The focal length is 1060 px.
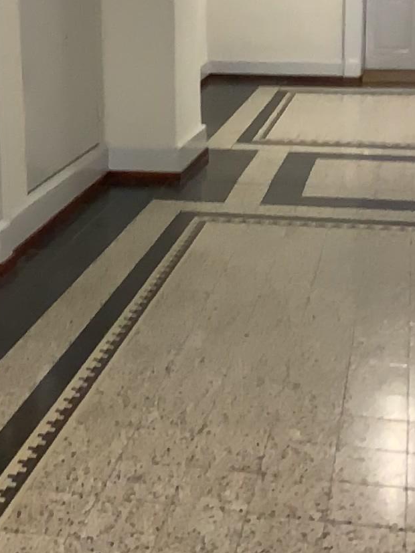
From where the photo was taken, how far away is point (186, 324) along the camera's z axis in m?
4.06

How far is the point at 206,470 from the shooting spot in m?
3.05

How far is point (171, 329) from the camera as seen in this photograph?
158 inches

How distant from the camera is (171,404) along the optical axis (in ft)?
11.3

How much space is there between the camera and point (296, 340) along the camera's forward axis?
12.9 feet

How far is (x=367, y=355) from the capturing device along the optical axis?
3812 millimetres

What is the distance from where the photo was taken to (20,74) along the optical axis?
15.7ft
